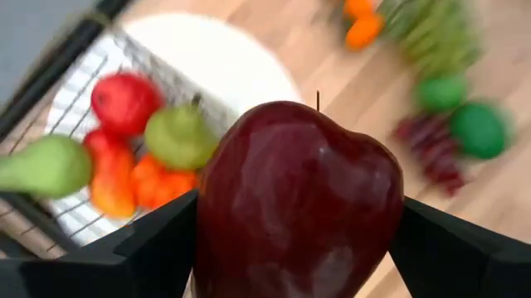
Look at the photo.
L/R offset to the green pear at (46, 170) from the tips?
23.4 cm to the left

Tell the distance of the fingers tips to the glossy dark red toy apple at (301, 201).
roughly 3.9 cm

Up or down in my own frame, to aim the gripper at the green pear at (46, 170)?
down

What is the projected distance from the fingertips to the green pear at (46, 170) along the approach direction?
roughly 14.8 cm

